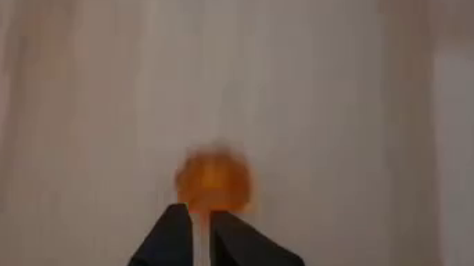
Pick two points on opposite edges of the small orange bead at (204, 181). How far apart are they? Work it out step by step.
Physical span ≈ 2.3 cm
Opposite edges: (176, 185), (249, 176)
Apparent span = √((249 − 176)² + (185 − 176)²) = 74 px
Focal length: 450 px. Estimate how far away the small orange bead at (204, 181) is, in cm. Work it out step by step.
Depth = focal length × physical span ÷ apparent span = 450 × 2.3 ÷ 74 = 14.0 cm
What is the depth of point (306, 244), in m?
0.132
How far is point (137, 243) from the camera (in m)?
0.139
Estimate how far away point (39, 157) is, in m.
0.151
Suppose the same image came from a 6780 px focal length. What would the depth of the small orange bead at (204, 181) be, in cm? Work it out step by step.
Depth = focal length × physical span ÷ apparent span = 6780 × 2.3 ÷ 74 = 210.7 cm
